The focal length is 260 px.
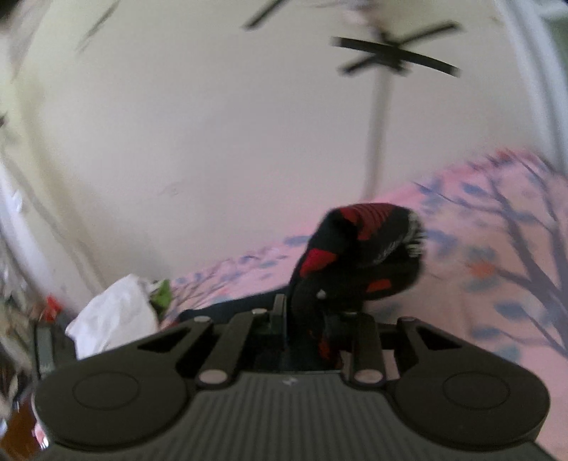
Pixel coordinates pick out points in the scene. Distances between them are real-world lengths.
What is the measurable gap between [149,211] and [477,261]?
2.150 ft

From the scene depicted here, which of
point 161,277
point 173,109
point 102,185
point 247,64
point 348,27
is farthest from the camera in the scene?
point 161,277

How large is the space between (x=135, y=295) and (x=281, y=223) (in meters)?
0.34

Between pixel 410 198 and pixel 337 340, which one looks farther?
pixel 410 198

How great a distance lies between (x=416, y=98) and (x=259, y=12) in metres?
0.31

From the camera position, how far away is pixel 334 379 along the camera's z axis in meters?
0.06

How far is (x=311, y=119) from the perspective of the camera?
0.42 metres

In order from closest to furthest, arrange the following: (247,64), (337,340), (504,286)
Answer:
(337,340) < (504,286) < (247,64)

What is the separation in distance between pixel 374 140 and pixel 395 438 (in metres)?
0.45

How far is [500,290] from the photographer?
0.607 ft

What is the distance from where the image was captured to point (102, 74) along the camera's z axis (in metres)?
0.41

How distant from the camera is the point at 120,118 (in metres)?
0.47

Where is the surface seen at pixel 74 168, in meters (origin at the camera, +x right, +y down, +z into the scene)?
(-0.642, -0.202, 0.556)

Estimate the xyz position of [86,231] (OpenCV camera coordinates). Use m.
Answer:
(-0.674, -0.019, 0.666)

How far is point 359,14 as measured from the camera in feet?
0.92

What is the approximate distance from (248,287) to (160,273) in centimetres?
36.5

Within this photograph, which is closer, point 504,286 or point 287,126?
point 504,286

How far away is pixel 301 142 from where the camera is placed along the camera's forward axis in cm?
44.2

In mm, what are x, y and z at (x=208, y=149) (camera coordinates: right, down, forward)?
(-166, -171, 479)

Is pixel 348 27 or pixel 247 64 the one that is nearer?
pixel 348 27

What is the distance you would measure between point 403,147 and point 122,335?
0.61 metres

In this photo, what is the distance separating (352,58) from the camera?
1.154 feet

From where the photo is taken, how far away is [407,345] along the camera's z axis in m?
0.07
